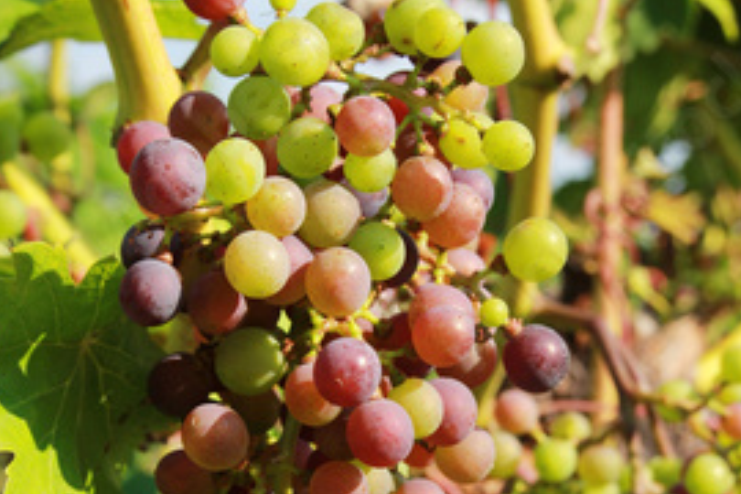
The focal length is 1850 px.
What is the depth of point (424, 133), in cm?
38.5
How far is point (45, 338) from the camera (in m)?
0.391
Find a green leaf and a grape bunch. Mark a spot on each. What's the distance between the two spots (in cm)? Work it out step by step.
Green leaf: pixel (86, 23), depth ≈ 45.2 cm
Grape bunch: pixel (316, 396), depth ≈ 37.3 cm
Difference across the image ≈ 11.1 cm
Depth difference = 45.2 - 37.3 = 7.9 cm
Total distance = sqrt(difference across the image^2 + depth difference^2) = sqrt(11.1^2 + 7.9^2) = 13.6 cm
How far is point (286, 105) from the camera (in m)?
0.375
